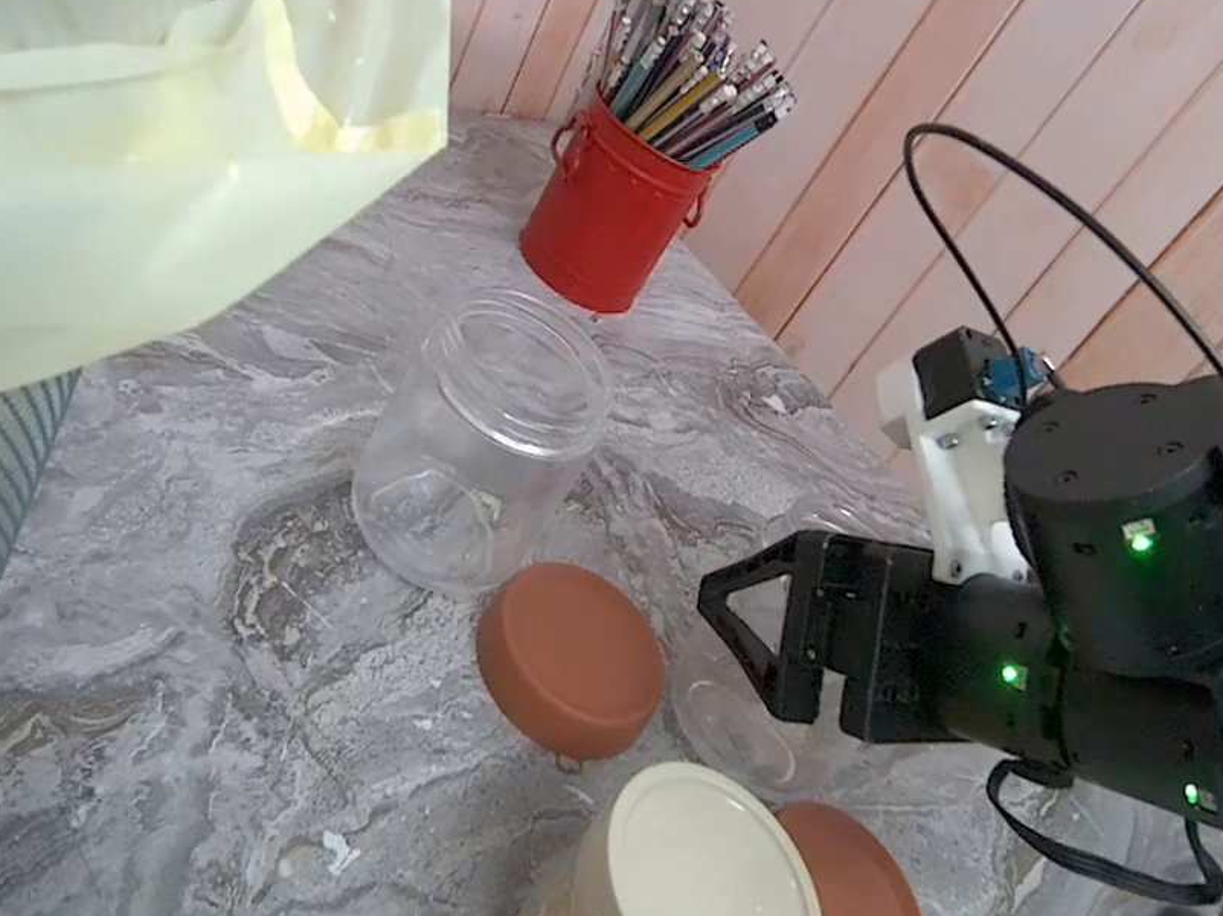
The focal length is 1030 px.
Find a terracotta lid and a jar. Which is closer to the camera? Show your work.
Terracotta lid: at (566, 642), depth: about 43.0 cm
Jar: at (485, 432), depth: about 37.7 cm
Compare the depths: 37.7 < 43.0
Closer to the camera: jar
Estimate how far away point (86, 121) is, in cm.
12.0
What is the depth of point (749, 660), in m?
0.40
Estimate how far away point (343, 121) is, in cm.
16.0
